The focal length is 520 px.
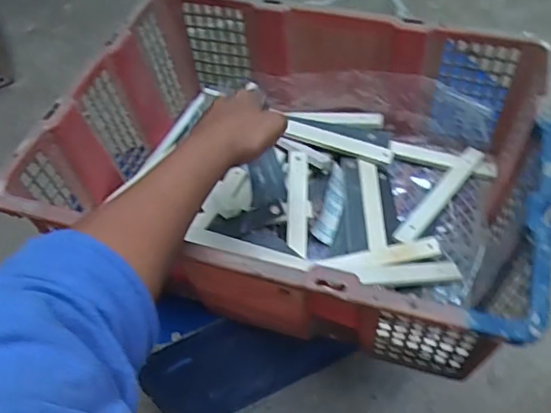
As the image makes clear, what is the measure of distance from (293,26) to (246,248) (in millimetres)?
273

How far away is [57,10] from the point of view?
4.693 feet

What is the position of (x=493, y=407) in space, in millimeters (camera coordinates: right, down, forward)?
(317, 293, 734)

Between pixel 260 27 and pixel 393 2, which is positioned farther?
pixel 393 2

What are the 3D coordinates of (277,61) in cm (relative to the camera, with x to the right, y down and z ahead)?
(0.3, -18.4, 67.1)

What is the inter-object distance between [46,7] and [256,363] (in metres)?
1.217

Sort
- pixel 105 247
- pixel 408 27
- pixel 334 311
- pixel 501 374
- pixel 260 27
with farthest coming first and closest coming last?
pixel 501 374, pixel 260 27, pixel 408 27, pixel 334 311, pixel 105 247

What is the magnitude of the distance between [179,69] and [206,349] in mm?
377

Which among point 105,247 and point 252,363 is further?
point 252,363

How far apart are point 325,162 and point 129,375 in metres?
0.420

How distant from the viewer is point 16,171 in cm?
49.5

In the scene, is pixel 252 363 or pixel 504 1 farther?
pixel 504 1

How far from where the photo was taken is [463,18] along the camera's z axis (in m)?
1.240

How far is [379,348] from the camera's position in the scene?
0.483 metres

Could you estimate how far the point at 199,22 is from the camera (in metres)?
0.676

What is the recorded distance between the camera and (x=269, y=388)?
78.1cm

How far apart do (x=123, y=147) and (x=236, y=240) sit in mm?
206

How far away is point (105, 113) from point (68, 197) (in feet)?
0.348

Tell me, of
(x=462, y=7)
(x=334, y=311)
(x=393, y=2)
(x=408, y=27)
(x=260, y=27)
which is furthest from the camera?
(x=462, y=7)

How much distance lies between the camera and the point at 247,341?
2.007 feet

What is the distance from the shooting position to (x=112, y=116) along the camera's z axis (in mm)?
615

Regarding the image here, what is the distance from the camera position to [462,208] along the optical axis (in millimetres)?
608

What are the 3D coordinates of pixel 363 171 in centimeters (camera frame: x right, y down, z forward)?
(10.6, -4.2, 62.5)
